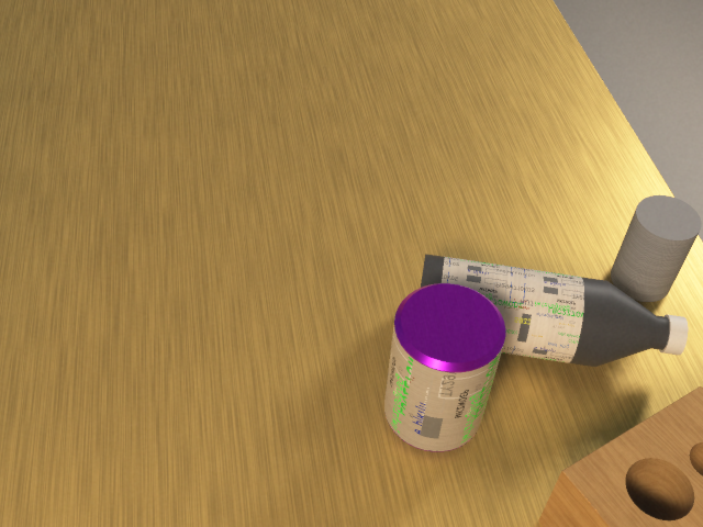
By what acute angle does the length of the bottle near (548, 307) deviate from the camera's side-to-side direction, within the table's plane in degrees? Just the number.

10

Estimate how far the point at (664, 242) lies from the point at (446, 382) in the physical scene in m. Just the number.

0.241

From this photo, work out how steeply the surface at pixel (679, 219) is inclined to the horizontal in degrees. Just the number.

0

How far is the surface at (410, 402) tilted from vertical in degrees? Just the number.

0

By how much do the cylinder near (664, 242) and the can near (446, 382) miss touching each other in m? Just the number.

0.173

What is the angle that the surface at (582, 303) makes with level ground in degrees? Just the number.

18

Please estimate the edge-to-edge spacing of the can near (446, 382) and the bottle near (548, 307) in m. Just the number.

0.011

